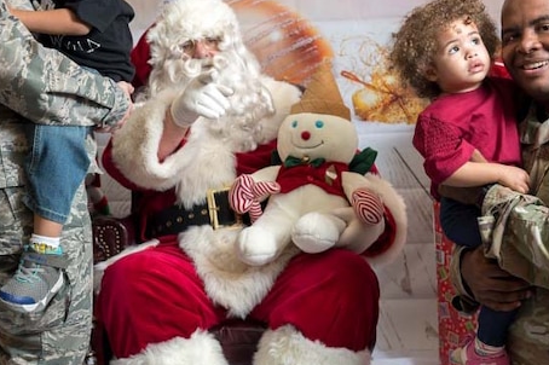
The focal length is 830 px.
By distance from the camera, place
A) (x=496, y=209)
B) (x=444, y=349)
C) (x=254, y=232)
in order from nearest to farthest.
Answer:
(x=496, y=209), (x=254, y=232), (x=444, y=349)

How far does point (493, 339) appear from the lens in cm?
174

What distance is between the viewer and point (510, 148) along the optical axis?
5.80 ft

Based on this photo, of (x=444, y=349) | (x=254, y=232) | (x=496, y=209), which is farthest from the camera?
(x=444, y=349)

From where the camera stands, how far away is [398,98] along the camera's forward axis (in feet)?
10.8

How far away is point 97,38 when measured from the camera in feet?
6.81

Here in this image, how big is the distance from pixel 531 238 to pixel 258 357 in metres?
0.91

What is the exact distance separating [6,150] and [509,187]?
1097 mm

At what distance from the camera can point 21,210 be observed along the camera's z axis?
6.21 ft

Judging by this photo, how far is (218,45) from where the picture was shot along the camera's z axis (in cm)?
257

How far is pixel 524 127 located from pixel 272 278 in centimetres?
86

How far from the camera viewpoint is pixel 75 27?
200cm

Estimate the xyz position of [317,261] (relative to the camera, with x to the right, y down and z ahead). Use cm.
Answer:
(12, 22, 229)

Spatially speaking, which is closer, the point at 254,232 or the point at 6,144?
the point at 6,144

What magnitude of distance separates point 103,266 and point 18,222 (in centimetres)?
51

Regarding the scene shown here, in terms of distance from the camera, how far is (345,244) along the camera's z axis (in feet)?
7.70

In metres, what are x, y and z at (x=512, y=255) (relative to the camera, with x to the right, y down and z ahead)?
(0.47, 0.14, 1.64)

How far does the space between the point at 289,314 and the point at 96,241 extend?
67cm

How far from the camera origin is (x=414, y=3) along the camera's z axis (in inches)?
129

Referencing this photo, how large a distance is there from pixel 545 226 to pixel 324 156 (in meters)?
1.03

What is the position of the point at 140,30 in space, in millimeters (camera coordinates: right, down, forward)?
(-537, -610, 3333)

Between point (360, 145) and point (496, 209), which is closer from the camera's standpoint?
point (496, 209)
